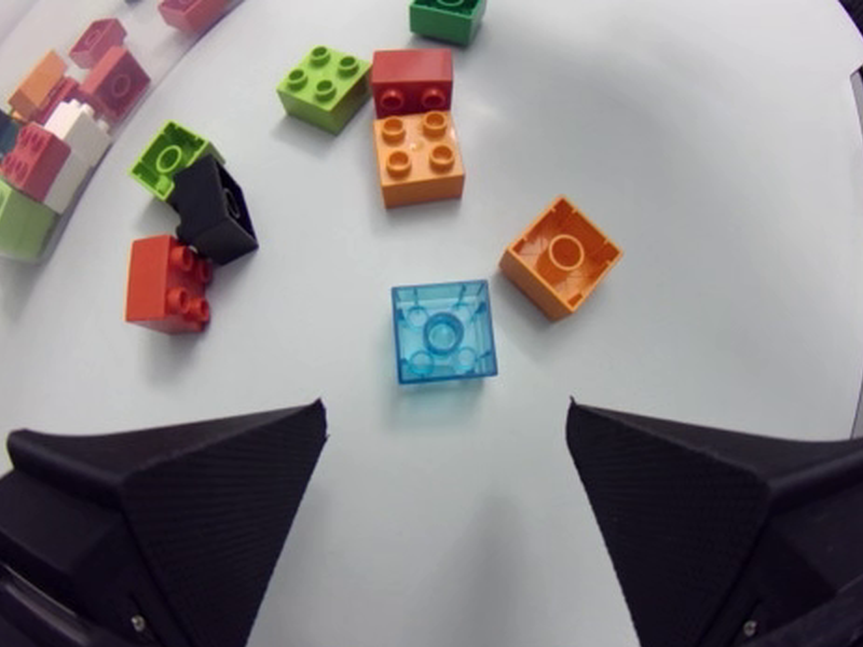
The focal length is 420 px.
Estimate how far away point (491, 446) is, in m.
0.148
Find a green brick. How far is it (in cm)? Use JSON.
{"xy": [323, 90], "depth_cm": 15.7}
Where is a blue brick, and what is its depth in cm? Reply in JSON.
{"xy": [438, 310], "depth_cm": 13.9}
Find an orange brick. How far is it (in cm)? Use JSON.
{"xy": [422, 174], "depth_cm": 14.9}
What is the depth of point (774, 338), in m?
0.162
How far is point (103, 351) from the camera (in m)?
0.147
